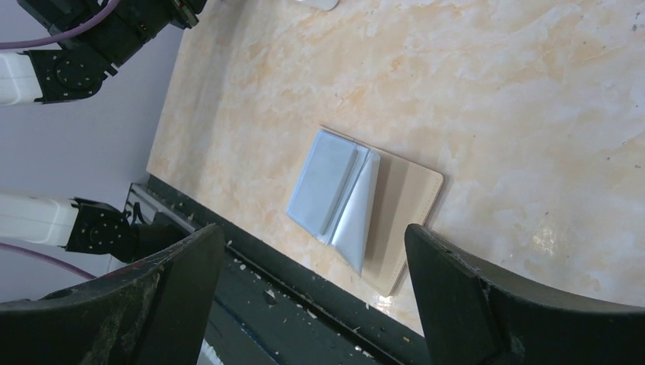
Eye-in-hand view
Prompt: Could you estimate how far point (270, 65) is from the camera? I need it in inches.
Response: About 17.4 in.

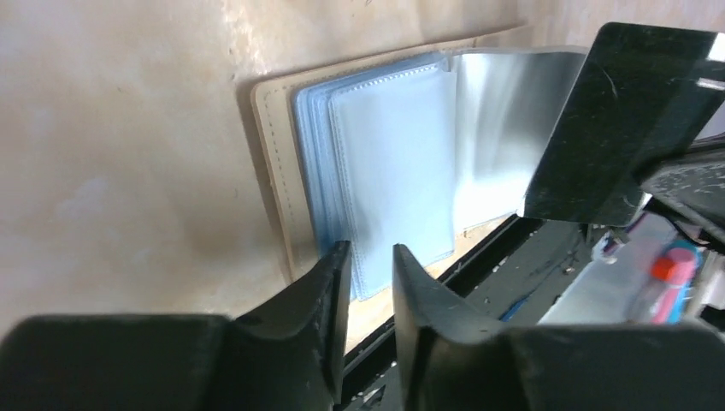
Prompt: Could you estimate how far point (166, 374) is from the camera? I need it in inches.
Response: About 1.2 in.

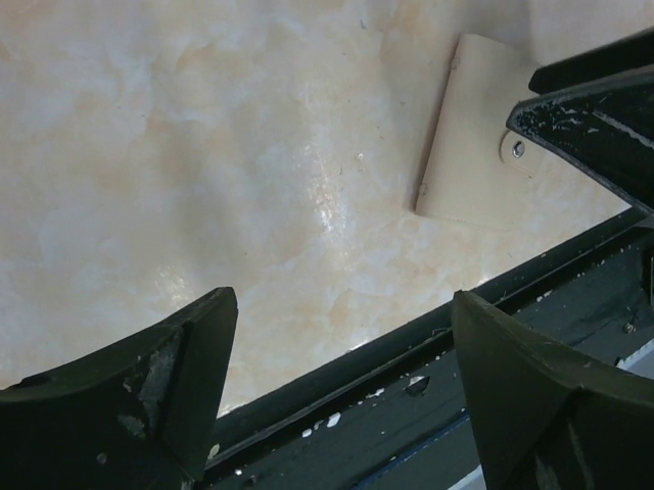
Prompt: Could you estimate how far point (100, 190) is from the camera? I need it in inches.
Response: About 7.6 in.

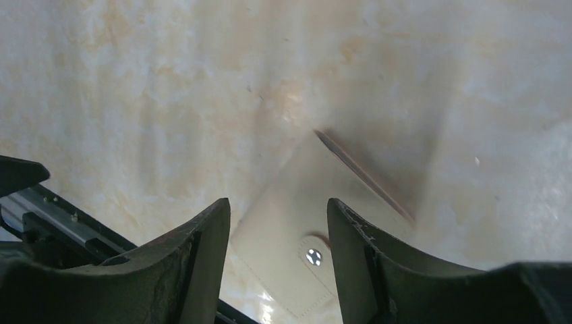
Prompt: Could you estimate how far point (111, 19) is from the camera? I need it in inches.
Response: About 10.3 in.

